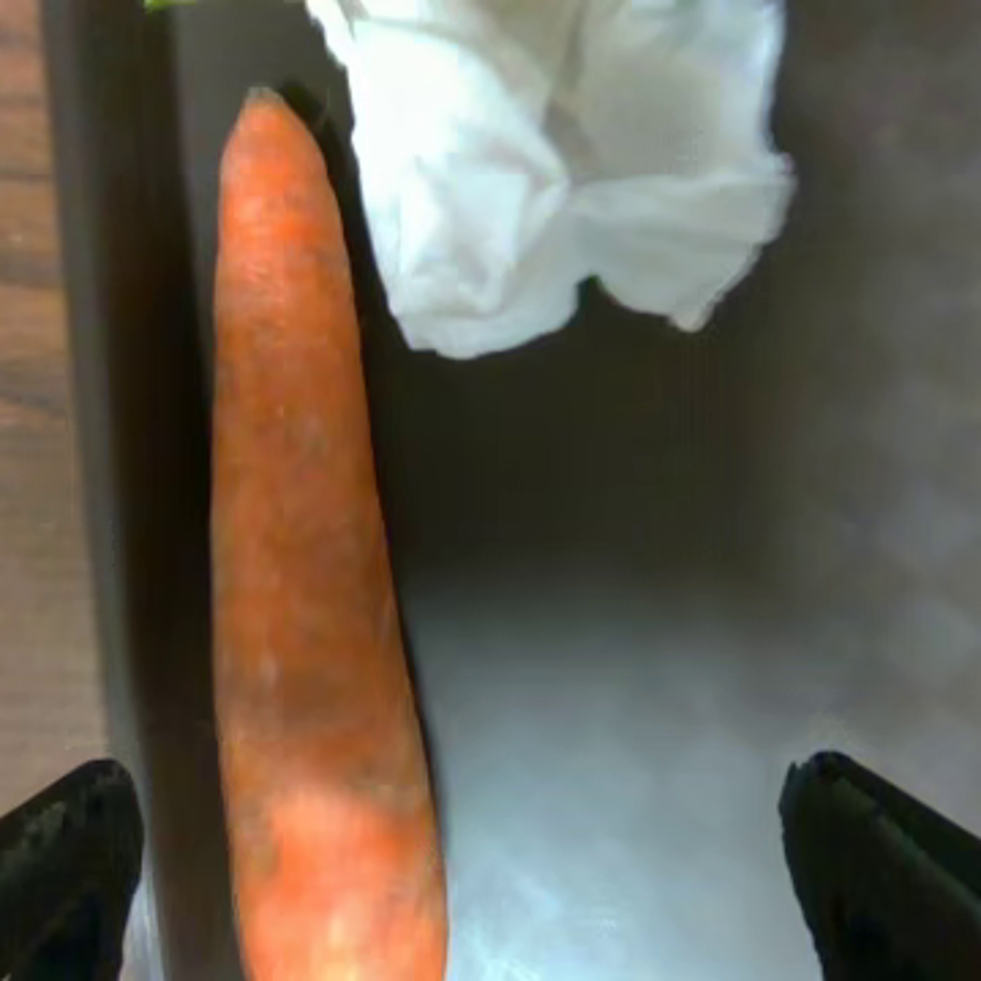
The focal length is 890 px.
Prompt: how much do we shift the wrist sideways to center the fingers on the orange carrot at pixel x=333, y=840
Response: Left: 1.5 cm.

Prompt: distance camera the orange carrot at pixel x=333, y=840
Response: 11.0 cm.

